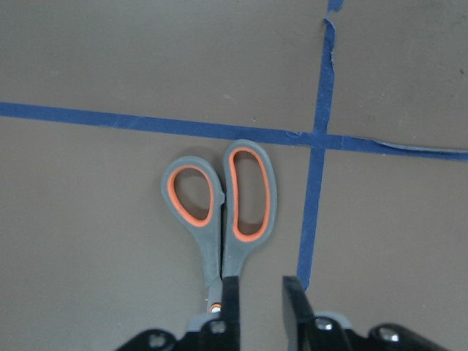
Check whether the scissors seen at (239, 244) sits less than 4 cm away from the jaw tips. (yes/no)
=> No
